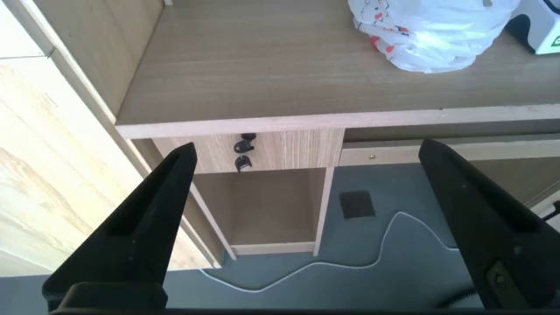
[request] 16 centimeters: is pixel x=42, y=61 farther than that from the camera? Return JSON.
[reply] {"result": true}
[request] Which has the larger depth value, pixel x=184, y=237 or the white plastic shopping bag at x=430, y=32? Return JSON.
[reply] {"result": "pixel x=184, y=237"}
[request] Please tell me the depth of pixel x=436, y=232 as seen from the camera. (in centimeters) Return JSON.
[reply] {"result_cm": 108.3}
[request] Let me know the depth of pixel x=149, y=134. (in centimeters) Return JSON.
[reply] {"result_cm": 43.2}
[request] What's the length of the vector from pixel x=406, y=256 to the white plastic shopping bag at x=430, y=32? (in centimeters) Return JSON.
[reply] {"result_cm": 85.6}
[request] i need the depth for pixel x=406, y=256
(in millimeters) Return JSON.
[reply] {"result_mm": 1031}
